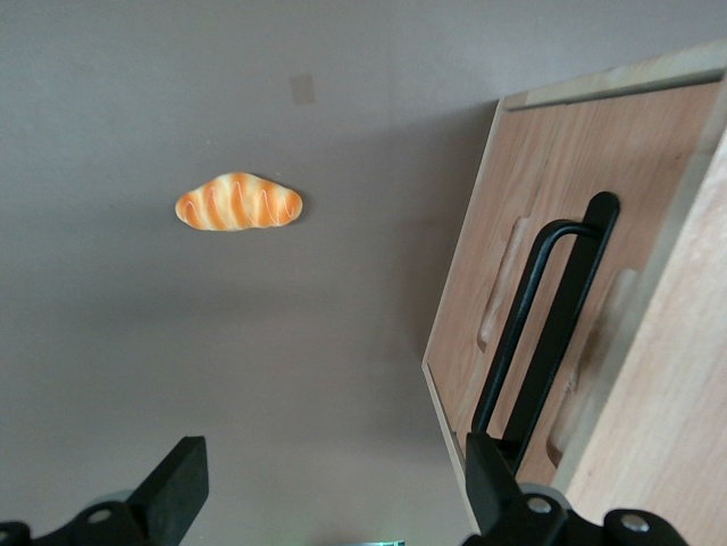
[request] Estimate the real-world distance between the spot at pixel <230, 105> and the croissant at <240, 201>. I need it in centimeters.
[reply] 10.6
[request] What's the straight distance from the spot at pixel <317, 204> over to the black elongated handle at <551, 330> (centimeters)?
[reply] 30.7
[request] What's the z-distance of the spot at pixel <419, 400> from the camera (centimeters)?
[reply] 59.7
